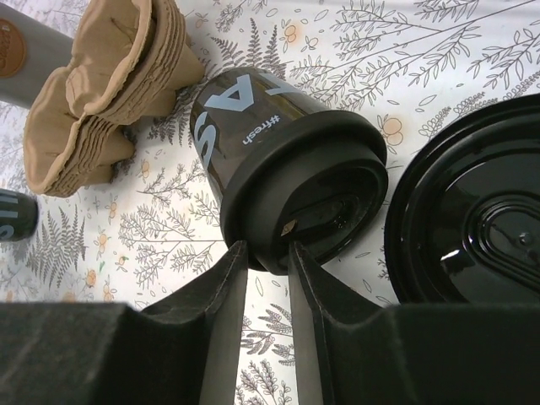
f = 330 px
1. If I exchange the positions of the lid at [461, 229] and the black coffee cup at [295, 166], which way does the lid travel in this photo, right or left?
Left.
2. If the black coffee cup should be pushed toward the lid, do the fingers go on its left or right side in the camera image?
Left.
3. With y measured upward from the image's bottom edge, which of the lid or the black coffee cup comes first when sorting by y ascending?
The lid.
